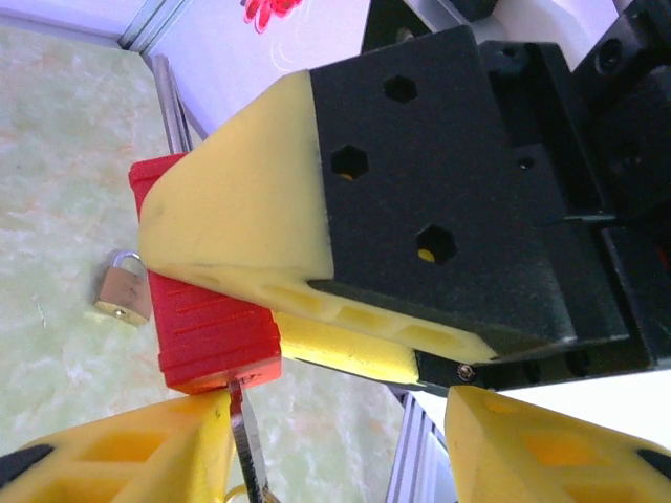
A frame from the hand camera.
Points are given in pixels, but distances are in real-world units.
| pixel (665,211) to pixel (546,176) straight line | 18 millimetres |
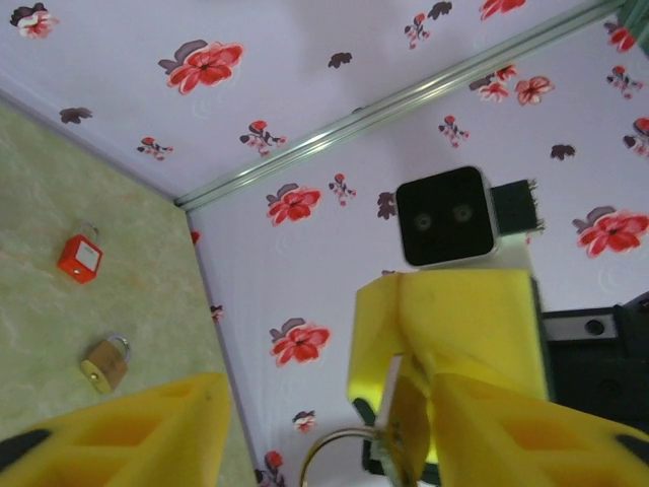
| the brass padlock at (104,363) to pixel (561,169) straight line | 781 millimetres |
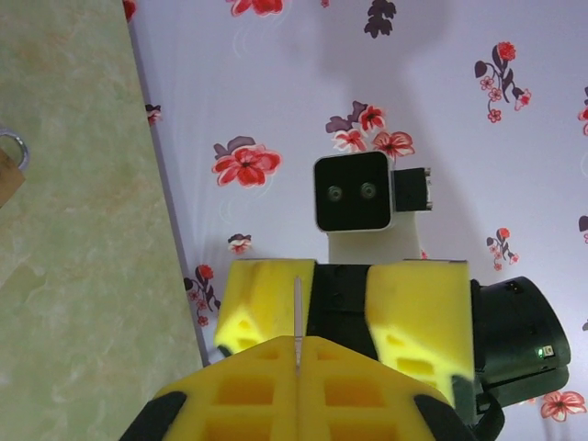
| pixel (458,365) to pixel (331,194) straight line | 113 millimetres |
